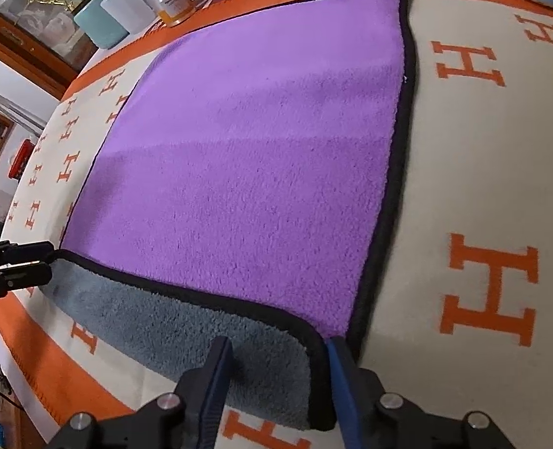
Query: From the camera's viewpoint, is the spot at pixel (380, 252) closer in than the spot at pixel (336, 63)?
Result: Yes
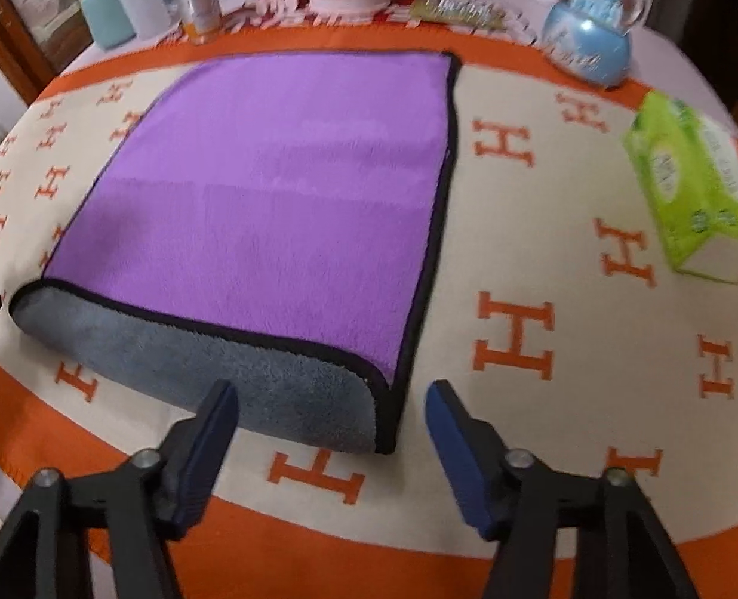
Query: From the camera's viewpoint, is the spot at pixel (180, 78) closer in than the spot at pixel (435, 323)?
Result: No
